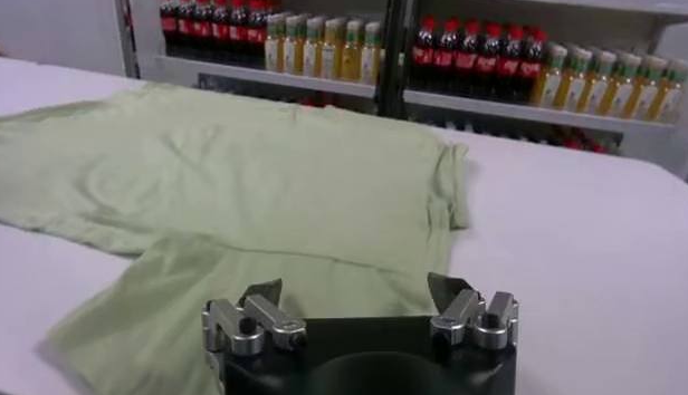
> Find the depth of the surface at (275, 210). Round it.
Approx. 14 inches.
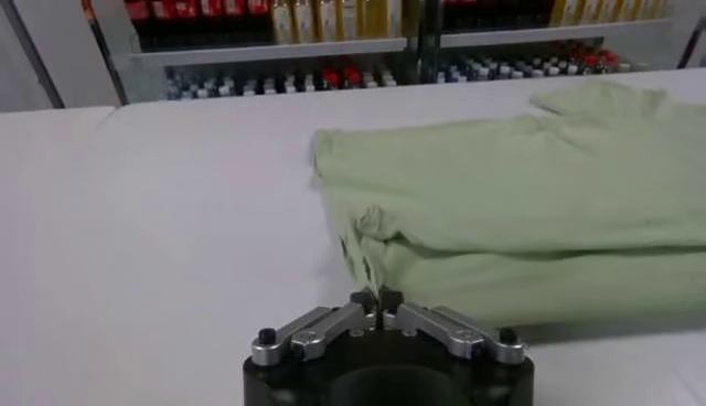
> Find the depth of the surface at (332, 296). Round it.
Approx. 11 inches.
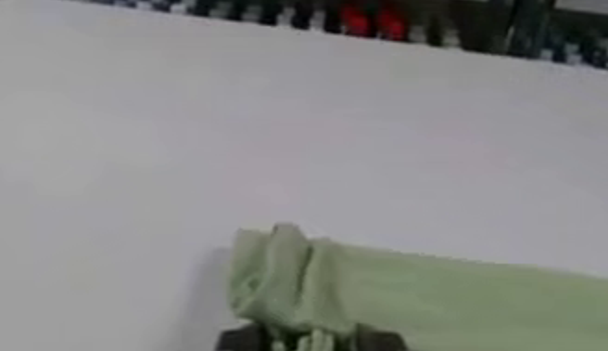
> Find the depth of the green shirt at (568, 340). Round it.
Approx. 10 inches.
